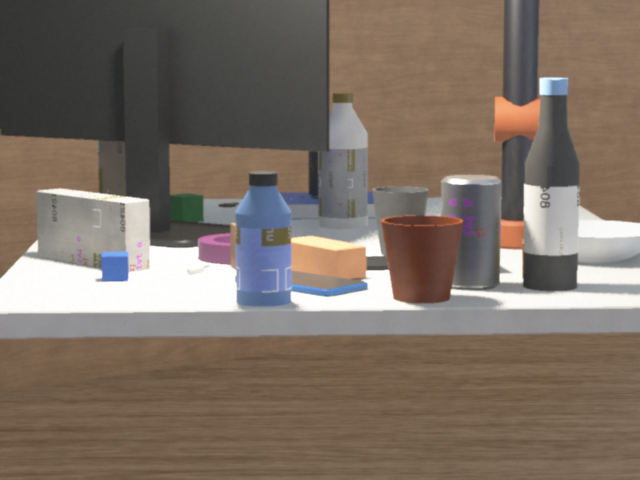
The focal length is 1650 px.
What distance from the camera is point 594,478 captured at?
400.0 cm

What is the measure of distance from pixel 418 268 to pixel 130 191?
617 millimetres

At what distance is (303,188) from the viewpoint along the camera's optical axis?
5.435 m

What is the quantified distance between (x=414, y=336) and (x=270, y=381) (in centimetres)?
83.8

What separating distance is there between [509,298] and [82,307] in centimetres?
45.3

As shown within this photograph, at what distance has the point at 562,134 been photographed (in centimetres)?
180.1

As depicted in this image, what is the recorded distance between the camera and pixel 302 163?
542.1 centimetres

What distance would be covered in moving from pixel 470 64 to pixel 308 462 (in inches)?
82.15

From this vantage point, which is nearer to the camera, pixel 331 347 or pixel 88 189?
pixel 88 189

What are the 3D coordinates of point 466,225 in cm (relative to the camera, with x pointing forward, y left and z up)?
(180.4, -16.0, 1.6)

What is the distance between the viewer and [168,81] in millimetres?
2198

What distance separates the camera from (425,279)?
68.12 inches

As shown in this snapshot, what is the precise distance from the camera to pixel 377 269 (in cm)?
194.7

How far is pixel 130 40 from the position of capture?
2191 mm

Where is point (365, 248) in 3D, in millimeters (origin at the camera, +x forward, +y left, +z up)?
(1892, -52, -10)

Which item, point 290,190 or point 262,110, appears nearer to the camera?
point 262,110

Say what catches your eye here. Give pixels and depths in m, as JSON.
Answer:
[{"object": "cube", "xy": [187, 207], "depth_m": 2.381}, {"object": "monitor", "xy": [167, 83], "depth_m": 2.196}]

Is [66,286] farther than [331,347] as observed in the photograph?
No
